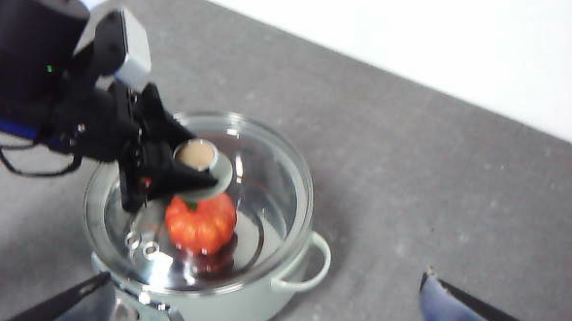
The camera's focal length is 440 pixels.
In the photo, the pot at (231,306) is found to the left of the gripper.
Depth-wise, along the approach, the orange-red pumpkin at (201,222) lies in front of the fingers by thirty-three centimetres.
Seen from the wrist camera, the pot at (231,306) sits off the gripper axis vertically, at eighteen centimetres down.
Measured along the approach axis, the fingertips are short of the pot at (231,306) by twenty-four centimetres.
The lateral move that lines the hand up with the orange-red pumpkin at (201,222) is seven centimetres to the left.
